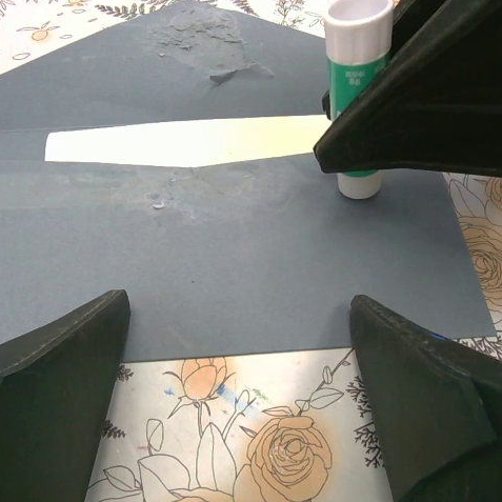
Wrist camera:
Forward distance along the approach axis, fingertips to the envelope in millimeters?
21 mm
How far is the glue stick displaced sideways from the gripper fingers in millimeters?
right 34 mm
Depth to the glue stick, please. Use millimeters.
113 mm
